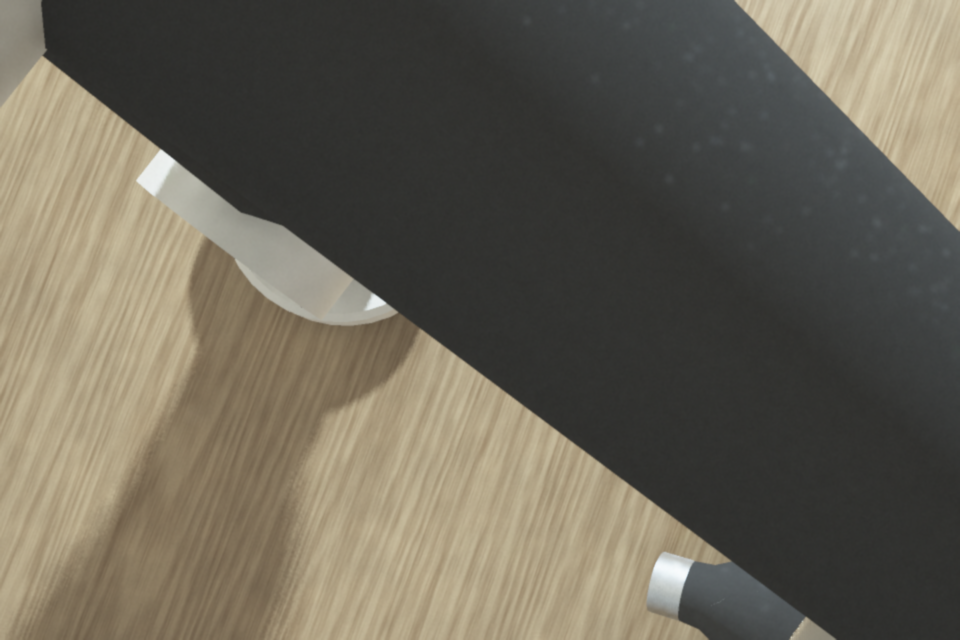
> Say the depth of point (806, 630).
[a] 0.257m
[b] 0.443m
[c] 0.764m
[a]
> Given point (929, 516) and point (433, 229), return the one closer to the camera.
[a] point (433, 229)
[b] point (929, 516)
[a]
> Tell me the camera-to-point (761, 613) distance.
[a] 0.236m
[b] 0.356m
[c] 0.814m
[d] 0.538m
[d]
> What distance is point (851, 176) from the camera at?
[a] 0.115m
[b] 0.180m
[b]
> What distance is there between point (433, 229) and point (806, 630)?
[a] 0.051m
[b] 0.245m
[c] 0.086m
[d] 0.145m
[d]
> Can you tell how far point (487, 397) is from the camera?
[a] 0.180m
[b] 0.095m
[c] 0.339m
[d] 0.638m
[d]
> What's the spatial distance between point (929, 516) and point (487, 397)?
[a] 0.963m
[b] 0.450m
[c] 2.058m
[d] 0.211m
[b]
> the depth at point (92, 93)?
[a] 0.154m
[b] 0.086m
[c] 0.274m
[c]
